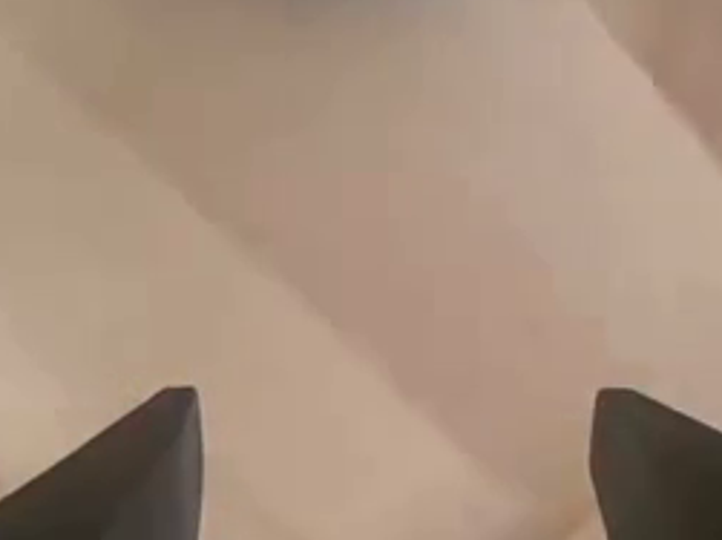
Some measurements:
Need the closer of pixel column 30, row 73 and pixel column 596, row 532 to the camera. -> Pixel column 30, row 73.
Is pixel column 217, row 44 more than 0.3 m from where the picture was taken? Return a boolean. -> False
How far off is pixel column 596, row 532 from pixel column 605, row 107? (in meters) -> 0.11 m.
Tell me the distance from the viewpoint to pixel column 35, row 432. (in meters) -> 0.23 m.
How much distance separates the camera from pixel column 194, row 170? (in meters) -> 0.21 m.
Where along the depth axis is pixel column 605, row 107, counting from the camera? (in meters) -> 0.21 m.
